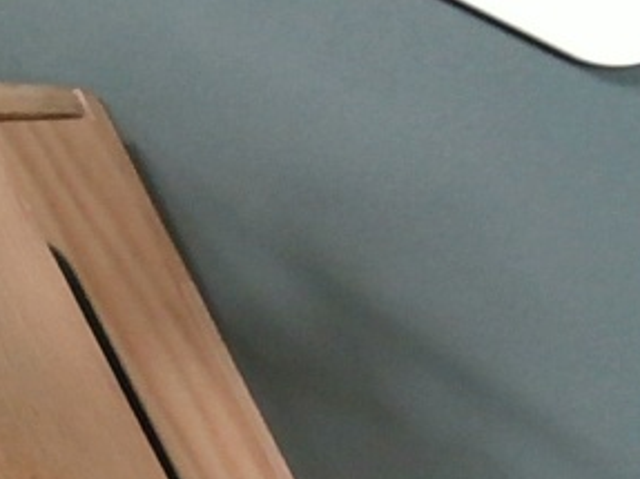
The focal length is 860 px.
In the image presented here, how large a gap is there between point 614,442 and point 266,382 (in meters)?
0.154

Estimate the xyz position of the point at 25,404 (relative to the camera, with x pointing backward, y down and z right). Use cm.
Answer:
(-19.5, 3.9, -6.9)

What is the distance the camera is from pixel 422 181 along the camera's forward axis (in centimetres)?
36.2

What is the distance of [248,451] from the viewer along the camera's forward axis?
379 mm

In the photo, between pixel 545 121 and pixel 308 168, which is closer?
pixel 545 121

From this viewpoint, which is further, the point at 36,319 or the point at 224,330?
the point at 224,330

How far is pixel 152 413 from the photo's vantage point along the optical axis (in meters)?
0.330

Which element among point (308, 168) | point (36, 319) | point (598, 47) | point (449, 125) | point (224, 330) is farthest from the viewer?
point (224, 330)

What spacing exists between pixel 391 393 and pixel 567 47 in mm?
156

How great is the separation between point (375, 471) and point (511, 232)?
124 mm

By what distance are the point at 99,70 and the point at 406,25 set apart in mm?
150

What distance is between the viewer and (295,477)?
40.3 cm

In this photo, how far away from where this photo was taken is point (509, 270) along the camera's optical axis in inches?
13.89

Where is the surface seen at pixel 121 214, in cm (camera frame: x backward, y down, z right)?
(-38.0, -1.1, -8.8)

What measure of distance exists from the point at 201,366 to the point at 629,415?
0.179 m

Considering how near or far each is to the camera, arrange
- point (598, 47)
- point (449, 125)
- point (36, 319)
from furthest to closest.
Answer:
1. point (449, 125)
2. point (598, 47)
3. point (36, 319)

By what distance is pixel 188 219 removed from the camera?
0.407m

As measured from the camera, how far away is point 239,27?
38.4cm

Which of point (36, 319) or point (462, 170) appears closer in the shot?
point (36, 319)

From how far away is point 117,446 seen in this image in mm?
212

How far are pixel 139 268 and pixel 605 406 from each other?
201mm

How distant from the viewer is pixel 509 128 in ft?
1.136

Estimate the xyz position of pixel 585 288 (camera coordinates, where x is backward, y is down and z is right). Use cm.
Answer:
(-34.2, 2.0, 10.2)
